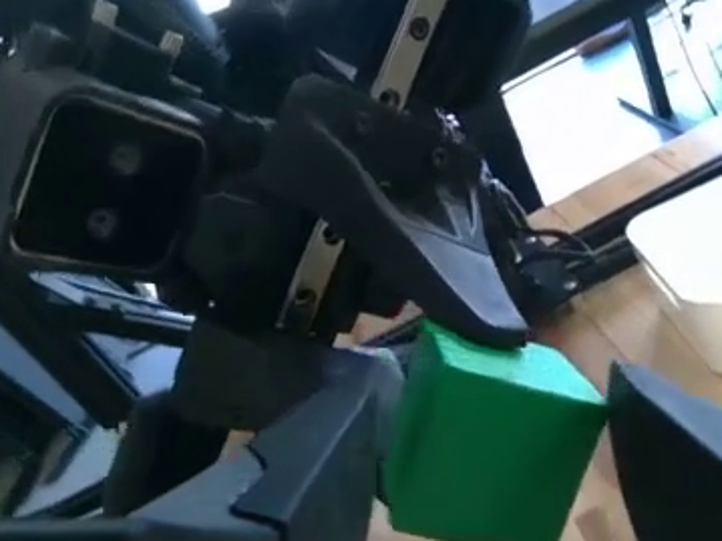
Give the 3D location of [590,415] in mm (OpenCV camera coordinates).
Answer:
(38, 24, 103)

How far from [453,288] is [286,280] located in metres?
0.074

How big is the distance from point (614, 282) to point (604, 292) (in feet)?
0.050

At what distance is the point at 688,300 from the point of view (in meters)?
0.419

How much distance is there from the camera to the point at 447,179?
175 millimetres

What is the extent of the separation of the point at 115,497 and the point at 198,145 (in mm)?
103

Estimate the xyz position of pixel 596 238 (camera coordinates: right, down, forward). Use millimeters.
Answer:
(242, -33, 647)

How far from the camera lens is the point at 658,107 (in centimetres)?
253.0

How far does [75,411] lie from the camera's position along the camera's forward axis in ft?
9.368

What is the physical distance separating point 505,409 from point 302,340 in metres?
0.096

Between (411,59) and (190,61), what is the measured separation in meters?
0.090

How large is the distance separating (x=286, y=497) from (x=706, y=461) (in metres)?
0.046

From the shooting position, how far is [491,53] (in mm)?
187

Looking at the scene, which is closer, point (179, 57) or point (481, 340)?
point (481, 340)

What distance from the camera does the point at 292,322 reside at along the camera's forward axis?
0.626 ft

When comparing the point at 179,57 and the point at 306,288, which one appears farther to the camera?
the point at 179,57

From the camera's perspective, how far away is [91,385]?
59.2 cm

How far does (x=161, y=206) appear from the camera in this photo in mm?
185

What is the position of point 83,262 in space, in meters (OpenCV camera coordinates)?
(-0.072, -0.002, 0.180)

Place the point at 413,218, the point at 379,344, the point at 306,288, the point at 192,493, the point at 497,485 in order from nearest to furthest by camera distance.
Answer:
the point at 192,493 → the point at 497,485 → the point at 413,218 → the point at 306,288 → the point at 379,344

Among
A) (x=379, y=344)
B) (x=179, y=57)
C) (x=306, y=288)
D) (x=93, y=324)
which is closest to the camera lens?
(x=306, y=288)

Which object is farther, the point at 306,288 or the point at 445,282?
the point at 306,288

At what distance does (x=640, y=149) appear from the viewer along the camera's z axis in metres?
2.447
